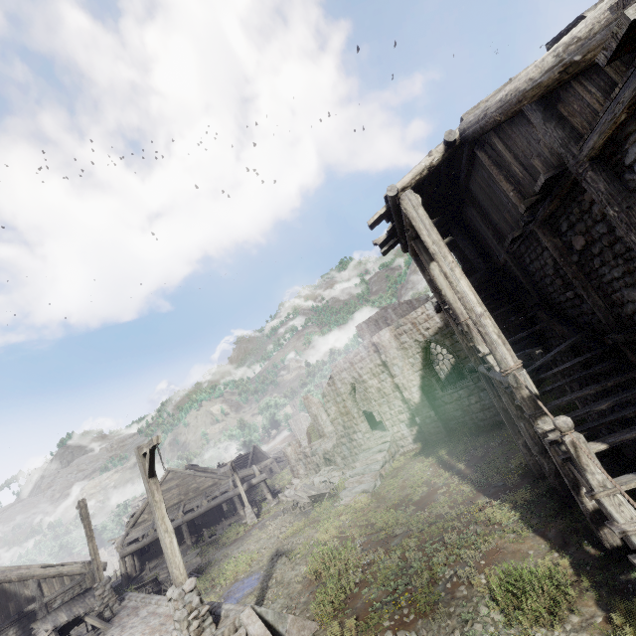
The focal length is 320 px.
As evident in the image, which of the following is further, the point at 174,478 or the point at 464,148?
the point at 174,478

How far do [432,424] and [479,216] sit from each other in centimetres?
1333

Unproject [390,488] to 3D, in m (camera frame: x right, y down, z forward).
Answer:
(3.84, 9.09, 16.95)

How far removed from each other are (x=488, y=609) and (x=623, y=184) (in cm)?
807

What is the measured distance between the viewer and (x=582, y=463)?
5270mm

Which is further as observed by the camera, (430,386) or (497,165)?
(430,386)

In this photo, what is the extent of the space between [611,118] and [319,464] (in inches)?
1056

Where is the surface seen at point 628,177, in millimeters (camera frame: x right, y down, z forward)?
(4269, -1933, 4371)

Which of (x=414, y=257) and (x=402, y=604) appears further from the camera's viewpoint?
(x=414, y=257)

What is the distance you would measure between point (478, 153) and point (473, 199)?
2277 mm

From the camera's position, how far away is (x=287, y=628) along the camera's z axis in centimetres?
809

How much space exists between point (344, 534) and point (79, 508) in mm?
12246

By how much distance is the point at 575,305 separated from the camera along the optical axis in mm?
7543

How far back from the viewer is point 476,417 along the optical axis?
1762 centimetres

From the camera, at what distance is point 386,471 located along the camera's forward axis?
63.0 feet

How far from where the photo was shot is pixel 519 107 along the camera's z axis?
18.2ft

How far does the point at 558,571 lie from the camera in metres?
6.03

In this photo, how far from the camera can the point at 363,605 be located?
851cm

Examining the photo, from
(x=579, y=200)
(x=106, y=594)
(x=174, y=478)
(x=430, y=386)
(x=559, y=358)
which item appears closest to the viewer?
(x=579, y=200)

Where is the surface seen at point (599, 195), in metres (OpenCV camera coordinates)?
(4.24, -1.85, 4.79)

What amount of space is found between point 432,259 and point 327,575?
11.0 meters

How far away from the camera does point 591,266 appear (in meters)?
6.21

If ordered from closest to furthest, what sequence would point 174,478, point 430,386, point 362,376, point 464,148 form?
point 464,148 → point 430,386 → point 362,376 → point 174,478
